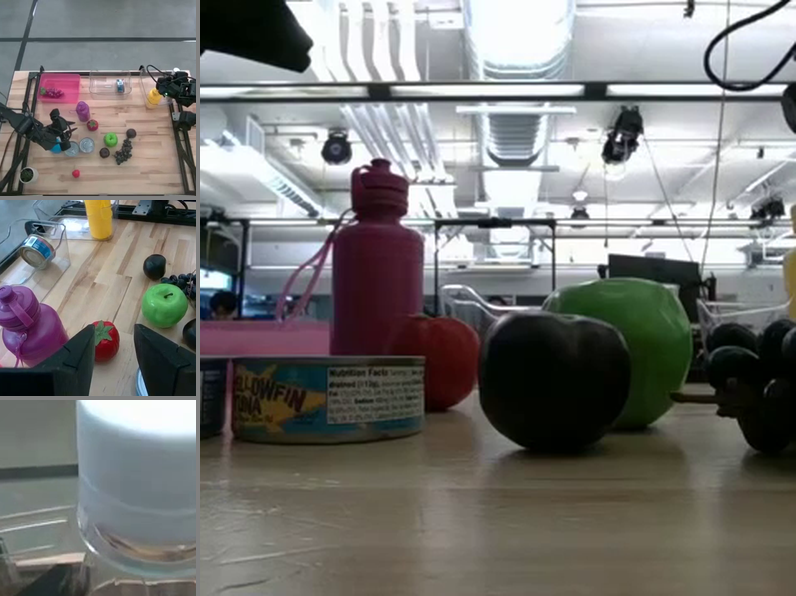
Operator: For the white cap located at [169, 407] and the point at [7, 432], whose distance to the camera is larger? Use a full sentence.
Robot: From the camera's viewpoint, the farther of the white cap located at [169, 407] and the point at [7, 432] is the point at [7, 432].
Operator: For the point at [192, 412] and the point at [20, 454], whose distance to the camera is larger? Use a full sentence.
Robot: From the camera's viewpoint, the farther of the point at [192, 412] and the point at [20, 454] is the point at [20, 454].
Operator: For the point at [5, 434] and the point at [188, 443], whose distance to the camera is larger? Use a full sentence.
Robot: From the camera's viewpoint, the farther of the point at [5, 434] and the point at [188, 443] is the point at [5, 434].
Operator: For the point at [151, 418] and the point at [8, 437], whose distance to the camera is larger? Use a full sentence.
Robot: From the camera's viewpoint, the farther of the point at [151, 418] and the point at [8, 437] is the point at [8, 437].
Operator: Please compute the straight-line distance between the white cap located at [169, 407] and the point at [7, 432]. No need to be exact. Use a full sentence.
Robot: Going straight from the white cap located at [169, 407] to the point at [7, 432] covers 198 centimeters.
